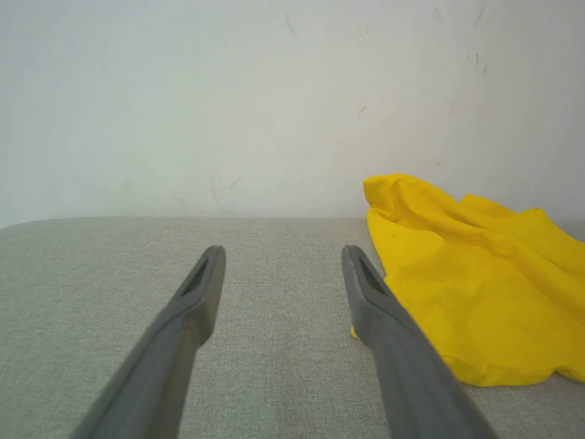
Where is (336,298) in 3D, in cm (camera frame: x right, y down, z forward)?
(3.7, 6.7, 25.7)

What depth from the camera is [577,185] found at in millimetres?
548

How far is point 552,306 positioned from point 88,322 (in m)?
0.376

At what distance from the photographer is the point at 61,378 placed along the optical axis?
18.9 cm

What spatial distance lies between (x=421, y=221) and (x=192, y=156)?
1.136ft

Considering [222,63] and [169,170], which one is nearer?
[222,63]

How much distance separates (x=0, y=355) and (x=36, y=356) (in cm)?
2.7

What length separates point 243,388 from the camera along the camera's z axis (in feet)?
0.617

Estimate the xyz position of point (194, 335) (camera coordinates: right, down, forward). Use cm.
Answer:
(-2.5, 3.0, 7.8)

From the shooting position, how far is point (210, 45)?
0.389m

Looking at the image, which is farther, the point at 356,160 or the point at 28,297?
the point at 356,160

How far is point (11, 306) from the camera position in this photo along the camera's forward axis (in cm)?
24.1

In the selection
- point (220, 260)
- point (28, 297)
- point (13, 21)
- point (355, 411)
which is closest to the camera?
point (220, 260)

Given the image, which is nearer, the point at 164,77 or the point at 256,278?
the point at 256,278

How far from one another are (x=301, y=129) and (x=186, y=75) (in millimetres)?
179

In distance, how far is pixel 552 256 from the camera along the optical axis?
299mm

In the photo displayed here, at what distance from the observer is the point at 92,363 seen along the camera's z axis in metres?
0.199

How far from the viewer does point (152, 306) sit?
0.800ft

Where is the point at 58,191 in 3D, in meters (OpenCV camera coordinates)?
(-0.382, -0.045, 0.479)

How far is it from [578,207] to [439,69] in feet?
1.427

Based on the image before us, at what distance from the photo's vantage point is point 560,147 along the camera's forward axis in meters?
0.505

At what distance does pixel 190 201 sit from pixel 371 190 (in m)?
0.299

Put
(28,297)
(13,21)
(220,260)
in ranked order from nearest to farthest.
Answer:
(220,260), (28,297), (13,21)
